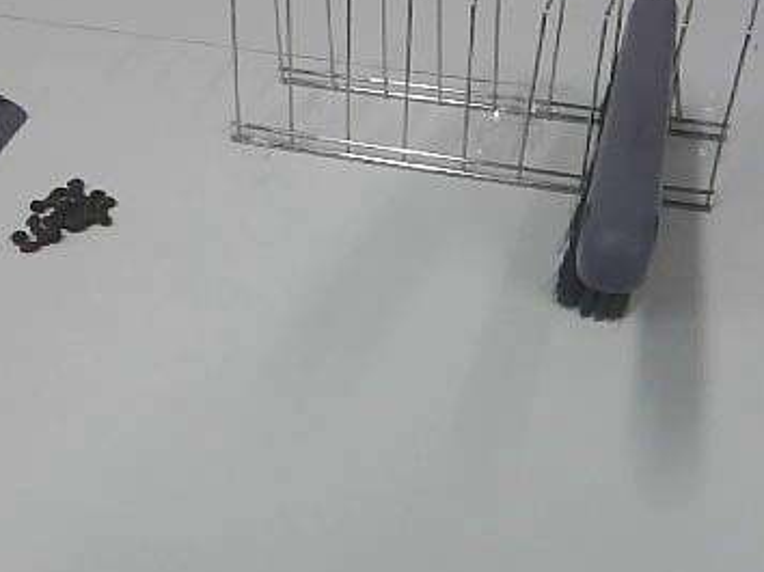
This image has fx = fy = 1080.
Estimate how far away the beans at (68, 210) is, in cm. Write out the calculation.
Real span ~ 5.0 cm
Opposite edges: (25, 226), (108, 196)
Apparent span = sqrt((108 - 25)**2 + (226 - 196)**2) = 88 px
Depth = focal length * real span / apparent span = 1080 * 5.0 / 88 = 61.4 cm
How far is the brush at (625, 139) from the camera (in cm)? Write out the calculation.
Real span ~ 3.0 cm
Opposite edges: (600, 135), (666, 147)
Apparent span = sqrt((666 - 600)**2 + (147 - 135)**2) = 67 px
Depth = focal length * real span / apparent span = 1080 * 3.0 / 67 = 48.4 cm
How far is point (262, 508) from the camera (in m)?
0.467
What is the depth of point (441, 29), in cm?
73.8
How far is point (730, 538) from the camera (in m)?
0.460
